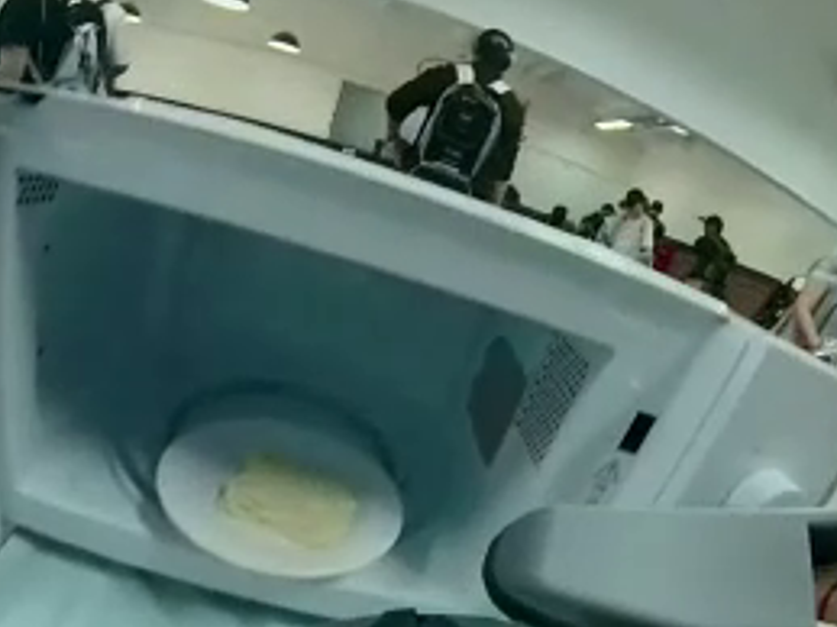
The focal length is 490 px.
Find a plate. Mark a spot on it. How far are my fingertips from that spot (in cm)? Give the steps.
Where the fingertips would meet: at (451, 600), depth ~ 11.0 cm
Plate: at (221, 437), depth ~ 31.2 cm
Forward = object depth - fingertip depth = 31.2 - 11.0 = 20.2 cm
Right of the fingertips ~ -14.0 cm
Down from the fingertips ~ -1.2 cm
Total distance = sqrt(forward**2 + right**2 + down**2) = sqrt(20.2**2 + (-14.0)**2 + (-1.2)**2) = 24.6 cm
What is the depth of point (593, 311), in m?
0.198
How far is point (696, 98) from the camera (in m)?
3.346
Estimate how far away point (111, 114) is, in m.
0.156
